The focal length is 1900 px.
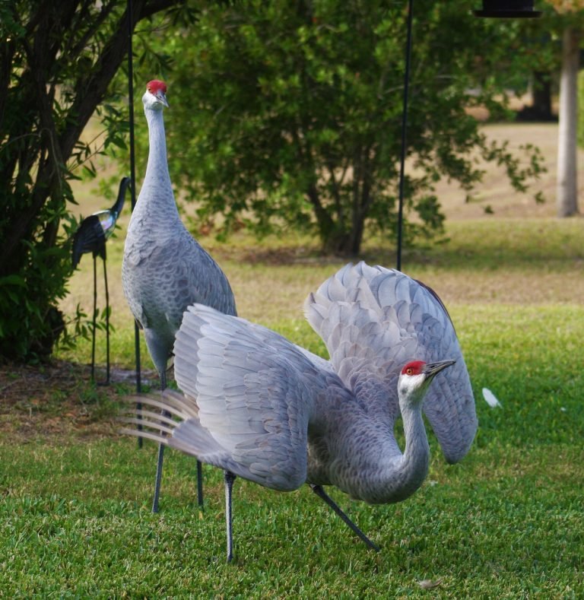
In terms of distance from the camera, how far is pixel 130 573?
25.7ft

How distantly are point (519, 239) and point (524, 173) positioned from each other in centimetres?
345

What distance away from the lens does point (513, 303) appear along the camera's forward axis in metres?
21.8

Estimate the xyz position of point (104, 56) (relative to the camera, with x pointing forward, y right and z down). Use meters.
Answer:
(13.16, -1.30, -1.68)

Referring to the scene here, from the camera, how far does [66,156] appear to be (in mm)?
13648

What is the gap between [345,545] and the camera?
884 cm

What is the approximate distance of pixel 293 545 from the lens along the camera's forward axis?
28.5ft

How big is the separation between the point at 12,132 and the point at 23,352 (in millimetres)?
1733

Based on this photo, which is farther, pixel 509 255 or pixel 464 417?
pixel 509 255

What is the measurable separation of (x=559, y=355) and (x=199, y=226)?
13.4 metres

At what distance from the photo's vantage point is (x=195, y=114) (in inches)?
949

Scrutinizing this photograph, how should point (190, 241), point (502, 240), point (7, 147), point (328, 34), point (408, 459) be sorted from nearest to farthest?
point (408, 459)
point (190, 241)
point (7, 147)
point (328, 34)
point (502, 240)

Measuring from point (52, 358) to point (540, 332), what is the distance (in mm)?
5309

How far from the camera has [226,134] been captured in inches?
957

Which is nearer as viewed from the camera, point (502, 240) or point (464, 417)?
point (464, 417)

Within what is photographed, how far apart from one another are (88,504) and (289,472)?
2.56m

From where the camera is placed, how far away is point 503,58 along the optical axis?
83.7 ft

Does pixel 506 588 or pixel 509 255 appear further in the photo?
pixel 509 255

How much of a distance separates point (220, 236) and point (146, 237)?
16301mm

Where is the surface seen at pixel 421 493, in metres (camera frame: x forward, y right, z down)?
(10.59, 0.72, 1.08)

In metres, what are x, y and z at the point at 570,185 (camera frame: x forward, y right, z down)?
(32.87, 4.82, -1.99)

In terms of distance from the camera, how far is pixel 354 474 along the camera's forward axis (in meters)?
7.78

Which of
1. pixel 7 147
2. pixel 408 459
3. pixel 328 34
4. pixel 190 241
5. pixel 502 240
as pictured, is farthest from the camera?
pixel 502 240
